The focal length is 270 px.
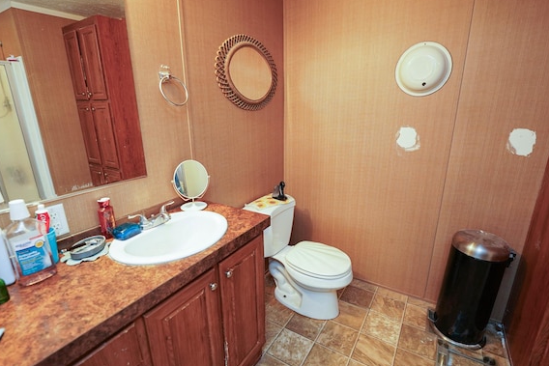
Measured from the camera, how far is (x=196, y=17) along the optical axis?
1423 mm

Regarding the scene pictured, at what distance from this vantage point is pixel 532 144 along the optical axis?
145 centimetres

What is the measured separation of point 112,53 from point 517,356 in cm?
249

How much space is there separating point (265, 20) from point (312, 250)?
1.64 m

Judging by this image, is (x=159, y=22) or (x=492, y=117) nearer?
(x=159, y=22)

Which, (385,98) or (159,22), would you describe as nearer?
(159,22)

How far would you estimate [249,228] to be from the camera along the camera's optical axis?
47.4 inches

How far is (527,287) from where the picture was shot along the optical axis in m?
1.45

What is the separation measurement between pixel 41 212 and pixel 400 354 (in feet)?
6.20

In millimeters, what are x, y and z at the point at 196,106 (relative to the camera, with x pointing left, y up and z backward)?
(423, 417, -1485)

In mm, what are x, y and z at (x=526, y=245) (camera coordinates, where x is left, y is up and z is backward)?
(-1481, -369, -1542)

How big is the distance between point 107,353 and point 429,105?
192cm

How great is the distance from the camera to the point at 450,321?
5.32 ft

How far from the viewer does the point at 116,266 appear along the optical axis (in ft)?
3.06

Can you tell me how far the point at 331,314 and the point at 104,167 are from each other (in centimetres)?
162

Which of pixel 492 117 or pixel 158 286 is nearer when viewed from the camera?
pixel 158 286

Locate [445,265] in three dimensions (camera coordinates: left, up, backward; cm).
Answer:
(-119, -57, -183)

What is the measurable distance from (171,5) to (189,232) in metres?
1.09

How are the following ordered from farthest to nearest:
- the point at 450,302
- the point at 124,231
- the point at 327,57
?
1. the point at 327,57
2. the point at 450,302
3. the point at 124,231

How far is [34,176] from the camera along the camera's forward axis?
3.24 ft

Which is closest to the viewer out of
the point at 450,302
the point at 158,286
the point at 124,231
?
the point at 158,286

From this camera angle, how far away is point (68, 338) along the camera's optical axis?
0.64 m

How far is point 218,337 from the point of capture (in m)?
1.14
